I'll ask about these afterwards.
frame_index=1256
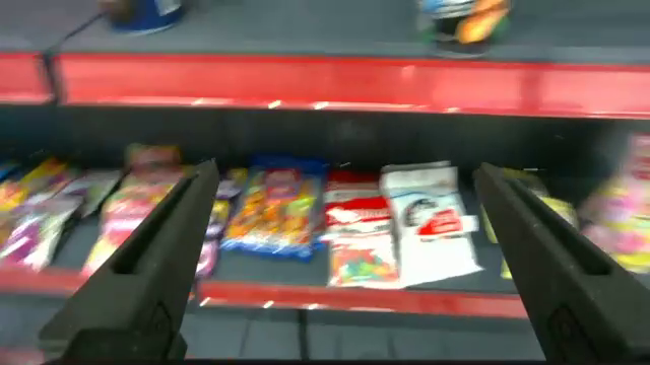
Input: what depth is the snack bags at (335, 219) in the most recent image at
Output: About 60.3 centimeters.
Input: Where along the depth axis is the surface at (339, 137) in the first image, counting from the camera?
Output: About 68.0 centimeters.
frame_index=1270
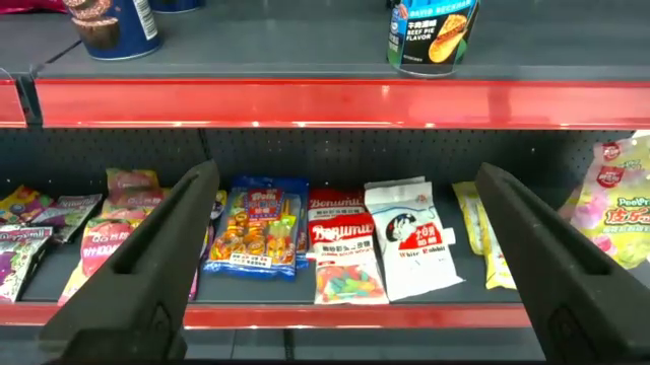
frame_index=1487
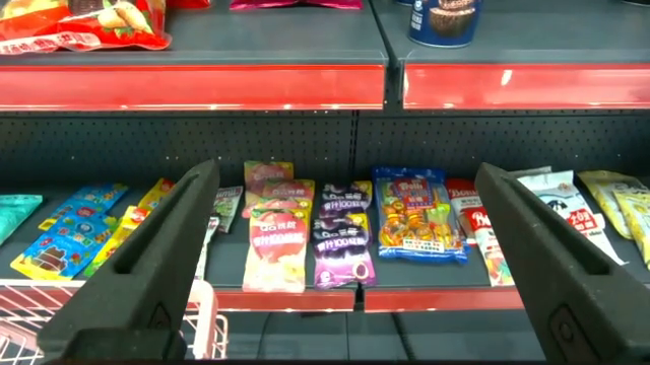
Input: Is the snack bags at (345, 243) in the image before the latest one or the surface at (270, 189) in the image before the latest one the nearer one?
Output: The snack bags at (345, 243) in the image before the latest one.
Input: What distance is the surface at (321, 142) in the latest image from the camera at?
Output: About 70.2 centimeters.
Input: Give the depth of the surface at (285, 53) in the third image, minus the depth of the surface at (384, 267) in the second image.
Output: -28.7 centimeters.
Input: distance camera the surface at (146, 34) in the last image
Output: About 30.3 centimeters.
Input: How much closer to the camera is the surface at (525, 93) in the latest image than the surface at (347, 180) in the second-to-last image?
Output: 43.8 centimeters.
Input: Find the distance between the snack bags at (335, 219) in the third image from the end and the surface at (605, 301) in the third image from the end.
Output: About 53.7 centimeters.
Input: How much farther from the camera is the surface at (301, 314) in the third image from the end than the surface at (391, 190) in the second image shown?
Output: 24.2 centimeters.
